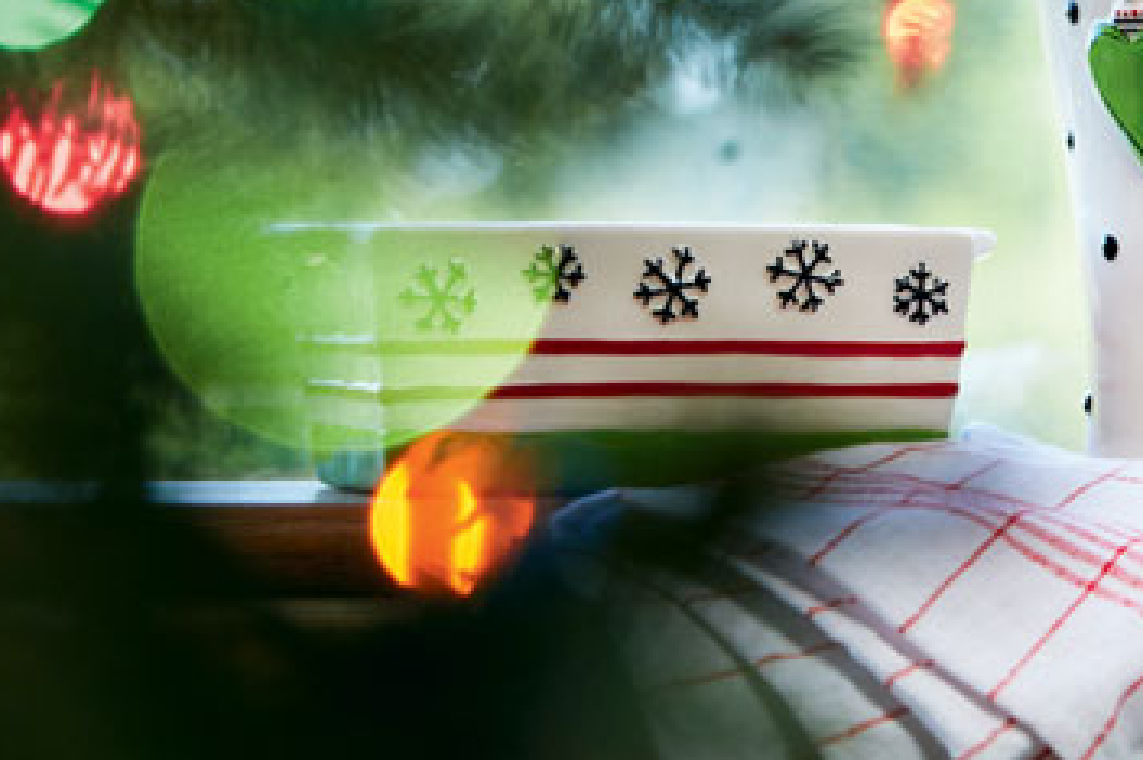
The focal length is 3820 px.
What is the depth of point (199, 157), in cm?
60.1
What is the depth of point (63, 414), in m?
0.587
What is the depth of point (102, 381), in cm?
59.1
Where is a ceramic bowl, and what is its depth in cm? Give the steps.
Pixel: (625, 336)
Edges: (300, 342), (962, 336)
Span in pixels = sqrt((962 - 300)^2 + (342 - 336)^2) = 662 px
Physical span ≈ 15.6 cm
Distance from the camera = focal length * physical span / span in pixels = 3820 * 15.6 / 662 = 90.0 cm
